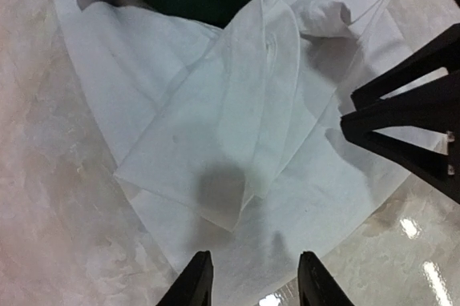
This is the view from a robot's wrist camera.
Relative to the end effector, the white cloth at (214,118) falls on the left.
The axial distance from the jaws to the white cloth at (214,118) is 76 millimetres.
